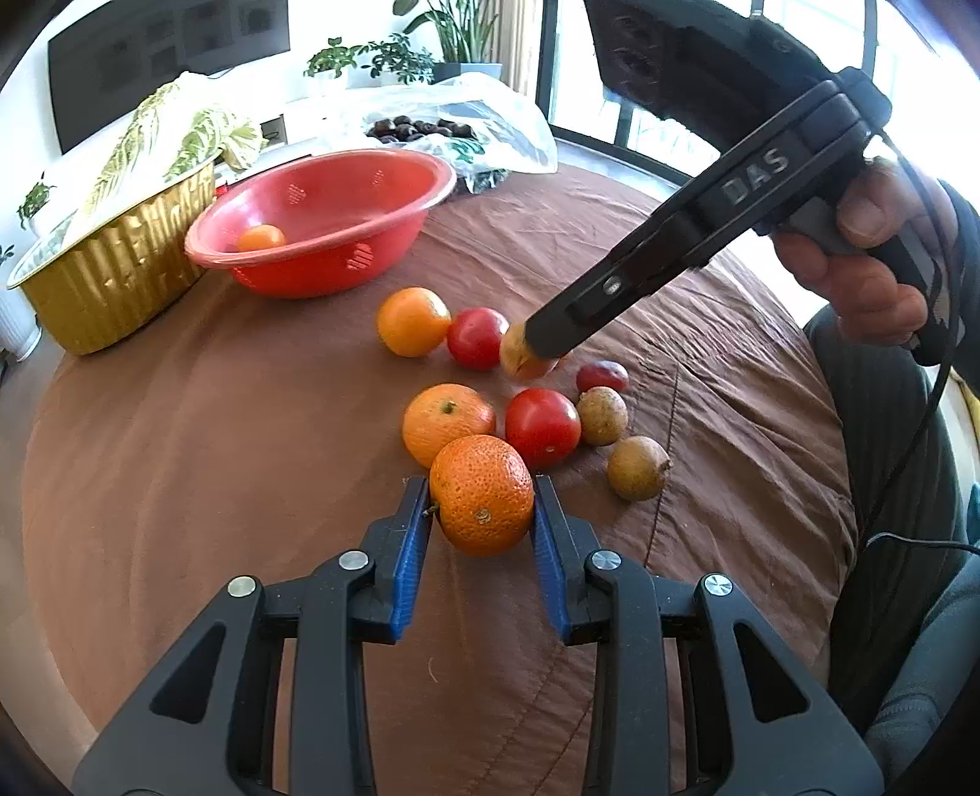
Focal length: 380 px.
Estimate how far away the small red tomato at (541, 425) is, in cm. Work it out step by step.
Real size ≈ 3.1 cm
Opposite edges: (517, 395), (566, 455)
Size in the image = sqrt((566 - 517)^2 + (455 - 395)^2) = 77 px
Distance from the camera = focal length * real size / size in the image = 380 * 3.1 / 77 = 15.3 cm
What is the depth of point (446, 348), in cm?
19.7
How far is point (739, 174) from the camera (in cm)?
6.0
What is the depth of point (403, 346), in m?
0.175
